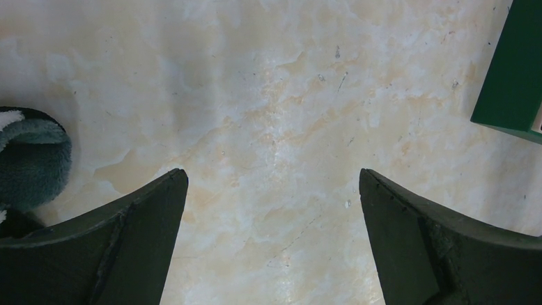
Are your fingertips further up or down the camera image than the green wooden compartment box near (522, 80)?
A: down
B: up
A

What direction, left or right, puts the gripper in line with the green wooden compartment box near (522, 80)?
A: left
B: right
B

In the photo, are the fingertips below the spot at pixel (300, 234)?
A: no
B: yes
A

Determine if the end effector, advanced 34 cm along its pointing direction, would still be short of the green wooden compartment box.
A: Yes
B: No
B

